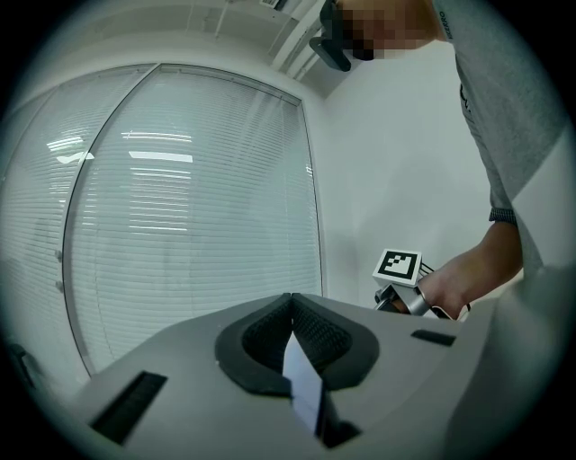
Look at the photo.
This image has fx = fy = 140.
From the camera's point of view, is the spot at pixel (183, 281) or the plain white wall at (396, 162) farther away? Reply in plain English. The plain white wall at (396, 162), it's more distant.
How far off is the spot at pixel (207, 289) from whoever took this picture? Round it. Reply in plain English. Looks like 15 in.
Is the spot at pixel (380, 124) or the spot at pixel (183, 255) the nearer one? Reply in plain English. The spot at pixel (183, 255) is closer.
